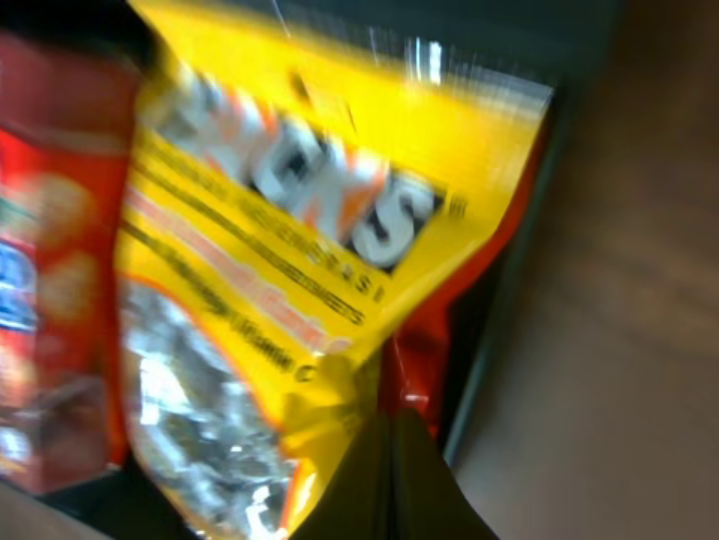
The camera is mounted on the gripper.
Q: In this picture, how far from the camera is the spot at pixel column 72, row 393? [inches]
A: It's roughly 6.4 in from the lens.
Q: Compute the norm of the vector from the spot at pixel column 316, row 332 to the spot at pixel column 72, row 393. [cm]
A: Roughly 9.6 cm.
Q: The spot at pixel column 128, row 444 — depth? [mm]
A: Maybe 184 mm.
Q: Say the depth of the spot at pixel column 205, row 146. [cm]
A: Close to 13.2 cm.
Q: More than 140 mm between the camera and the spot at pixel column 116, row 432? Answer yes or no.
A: Yes
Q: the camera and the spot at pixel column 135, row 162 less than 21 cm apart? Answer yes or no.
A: Yes
